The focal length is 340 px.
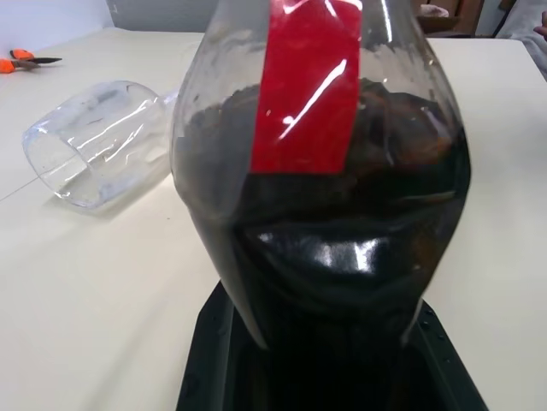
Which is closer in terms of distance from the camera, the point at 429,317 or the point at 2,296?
the point at 429,317

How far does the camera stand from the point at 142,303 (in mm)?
169

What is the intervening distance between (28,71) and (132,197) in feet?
1.408

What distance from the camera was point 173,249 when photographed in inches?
7.80

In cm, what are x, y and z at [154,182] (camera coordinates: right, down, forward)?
(-9.0, -1.8, 25.3)

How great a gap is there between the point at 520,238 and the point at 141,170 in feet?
0.792

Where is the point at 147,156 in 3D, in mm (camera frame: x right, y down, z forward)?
(-89, -36, 236)

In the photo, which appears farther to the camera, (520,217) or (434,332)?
(520,217)

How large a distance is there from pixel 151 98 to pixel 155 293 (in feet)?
0.463

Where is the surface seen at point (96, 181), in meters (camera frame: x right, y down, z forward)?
(-0.115, -0.017, 0.217)

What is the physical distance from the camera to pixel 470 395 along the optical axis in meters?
0.057

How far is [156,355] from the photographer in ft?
0.483

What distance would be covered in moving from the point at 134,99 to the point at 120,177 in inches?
2.15

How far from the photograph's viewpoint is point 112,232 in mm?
214

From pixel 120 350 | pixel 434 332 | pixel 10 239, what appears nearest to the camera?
pixel 434 332

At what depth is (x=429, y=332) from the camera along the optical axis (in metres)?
0.069

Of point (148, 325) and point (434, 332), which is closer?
point (434, 332)

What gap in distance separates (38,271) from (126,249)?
0.049m

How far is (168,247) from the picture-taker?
0.654 ft

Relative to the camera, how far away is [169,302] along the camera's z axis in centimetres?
16.8

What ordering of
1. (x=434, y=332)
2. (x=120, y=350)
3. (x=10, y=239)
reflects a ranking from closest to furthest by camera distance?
(x=434, y=332) < (x=120, y=350) < (x=10, y=239)

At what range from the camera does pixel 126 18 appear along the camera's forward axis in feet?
2.426
